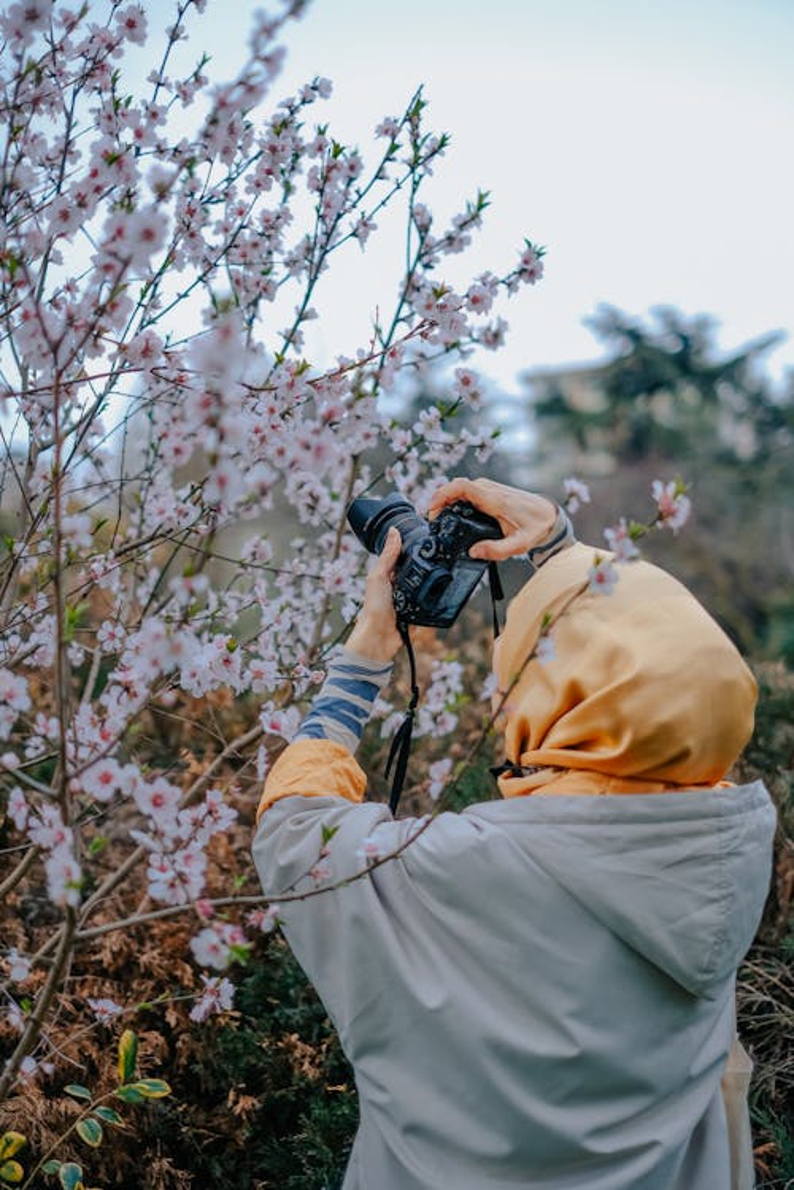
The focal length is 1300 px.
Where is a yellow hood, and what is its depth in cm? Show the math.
Location: (620, 684)
Edges: (499, 640), (747, 738)
Size in pixels = √((747 − 499)² + (738 − 640)²) = 267 px
Real size ≈ 24.7 cm
Depth = focal length × real size ÷ size in pixels = 1300 × 24.7 ÷ 267 = 120.3 cm
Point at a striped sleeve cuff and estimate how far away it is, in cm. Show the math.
Location: (345, 700)
Edges: (321, 738), (369, 660)
Size in pixels = √((369 − 321)² + (738 − 660)²) = 92 px
Real size ≈ 9.2 cm
Depth = focal length × real size ÷ size in pixels = 1300 × 9.2 ÷ 92 = 130.0 cm
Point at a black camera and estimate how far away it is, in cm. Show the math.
Location: (427, 554)
Edges: (366, 497), (467, 598)
Size in pixels = √((467 − 366)² + (598 − 497)²) = 143 px
Real size ≈ 14.8 cm
Depth = focal length × real size ÷ size in pixels = 1300 × 14.8 ÷ 143 = 134.5 cm
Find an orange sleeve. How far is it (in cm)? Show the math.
Location: (313, 773)
Edges: (265, 781), (359, 767)
Size in pixels = √((359 − 265)² + (781 − 767)²) = 95 px
Real size ≈ 9.3 cm
Depth = focal length × real size ÷ size in pixels = 1300 × 9.3 ÷ 95 = 127.3 cm
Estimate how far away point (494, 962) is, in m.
1.19
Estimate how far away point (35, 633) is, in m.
1.70
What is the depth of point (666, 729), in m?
1.18
